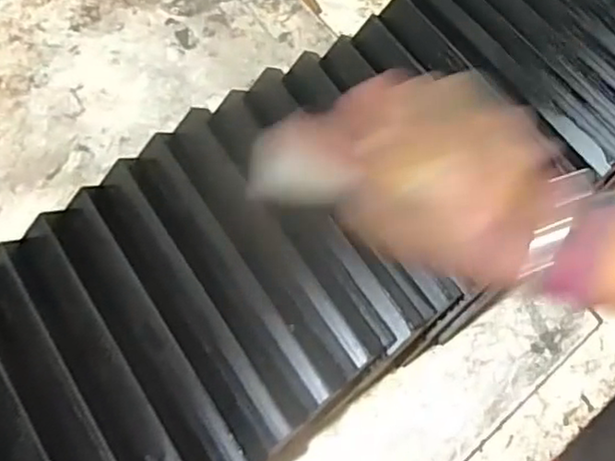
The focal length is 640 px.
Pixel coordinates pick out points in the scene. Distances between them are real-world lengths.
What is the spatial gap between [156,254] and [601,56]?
32.9 cm

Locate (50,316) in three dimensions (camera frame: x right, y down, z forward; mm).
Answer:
(-146, 47, 444)

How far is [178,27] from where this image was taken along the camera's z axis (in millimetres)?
559

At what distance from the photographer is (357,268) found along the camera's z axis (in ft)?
1.351

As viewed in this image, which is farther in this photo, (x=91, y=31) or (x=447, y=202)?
(x=91, y=31)

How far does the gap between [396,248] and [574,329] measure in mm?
189

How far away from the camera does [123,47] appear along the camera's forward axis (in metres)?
0.562

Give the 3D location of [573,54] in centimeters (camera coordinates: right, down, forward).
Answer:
(19.0, -12.5, 42.2)

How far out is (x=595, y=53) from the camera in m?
0.417

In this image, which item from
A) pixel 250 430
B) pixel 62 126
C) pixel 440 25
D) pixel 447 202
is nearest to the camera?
pixel 447 202

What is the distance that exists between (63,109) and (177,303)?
0.712 ft

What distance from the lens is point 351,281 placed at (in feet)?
1.356

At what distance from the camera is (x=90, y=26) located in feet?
1.883

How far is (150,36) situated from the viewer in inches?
22.05

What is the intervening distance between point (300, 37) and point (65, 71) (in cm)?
18.9

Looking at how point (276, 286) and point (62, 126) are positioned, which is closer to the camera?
point (276, 286)

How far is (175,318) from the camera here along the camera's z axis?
1.416 ft

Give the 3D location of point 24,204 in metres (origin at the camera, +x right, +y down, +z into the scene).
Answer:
(-0.200, -0.025, 0.538)

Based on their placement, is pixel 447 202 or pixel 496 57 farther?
pixel 496 57

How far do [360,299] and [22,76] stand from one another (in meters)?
0.345

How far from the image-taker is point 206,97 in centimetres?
53.3

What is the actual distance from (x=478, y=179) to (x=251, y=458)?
213mm

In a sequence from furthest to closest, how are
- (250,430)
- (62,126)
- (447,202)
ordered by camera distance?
(62,126)
(250,430)
(447,202)
